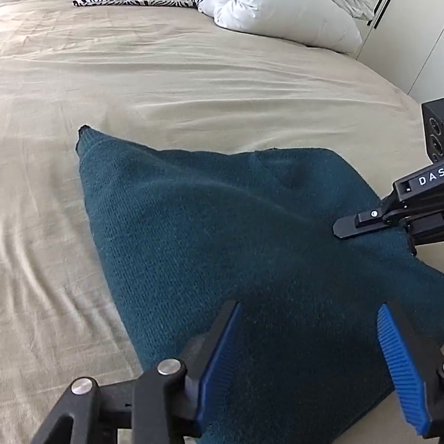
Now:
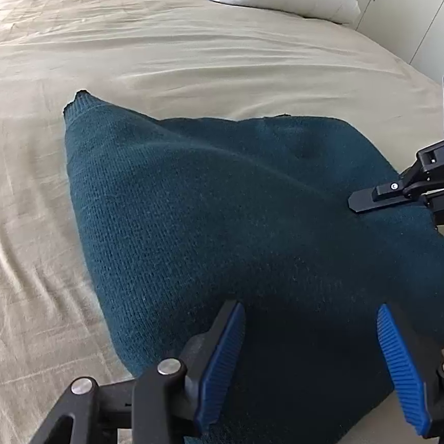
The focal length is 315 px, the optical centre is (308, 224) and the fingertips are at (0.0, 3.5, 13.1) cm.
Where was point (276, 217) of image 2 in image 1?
[272, 245]
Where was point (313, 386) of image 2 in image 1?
[309, 388]
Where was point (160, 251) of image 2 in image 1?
[172, 283]
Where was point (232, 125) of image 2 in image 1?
[226, 158]
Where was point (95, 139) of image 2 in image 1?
[103, 178]
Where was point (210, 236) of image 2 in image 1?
[216, 265]
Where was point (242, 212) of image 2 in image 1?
[242, 242]
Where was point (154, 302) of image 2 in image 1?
[171, 328]
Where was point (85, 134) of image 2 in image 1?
[93, 173]
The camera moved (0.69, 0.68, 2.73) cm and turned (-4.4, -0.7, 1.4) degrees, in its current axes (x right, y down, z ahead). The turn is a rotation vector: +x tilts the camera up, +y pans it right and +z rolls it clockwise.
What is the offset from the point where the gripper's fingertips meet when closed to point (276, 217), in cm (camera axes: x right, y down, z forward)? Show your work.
Match in image 1: (272, 245)
Lens distortion: small
Without the rotation = (272, 245) rotated by (4.4, 0.7, -1.4) degrees = (276, 222)
Parallax in y = 222 - 217 = 5 px, too small to triangulate
Depth by eye: about 17.4 cm
Right of the camera = (x - centre x) * depth / focal length = (276 - 308) * 17.4 / 315 = -1.8 cm
Down from the camera = (y - centre y) * depth / focal length = (217 - 224) * 17.4 / 315 = -0.4 cm
From the fingertips = (right, down, depth) - fingertips = (-1.8, -0.4, 17.4) - (0.0, 3.5, 13.1) = (-1.8, -3.9, 4.3) cm
If I closed now, would that point be between the fingertips? no
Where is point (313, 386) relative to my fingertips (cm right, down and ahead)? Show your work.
Match in image 1: (309, 388)
Lens distortion: too large to triangulate
Depth by eye: about 12.8 cm
Right of the camera: about 0.2 cm
Down from the camera: about 7.3 cm
From the fingertips = (right, down, depth) - fingertips = (0.2, 7.3, 12.8) - (0.0, 3.5, 13.1) = (0.2, 3.8, -0.3) cm
If I closed now, would that point be between the fingertips? no
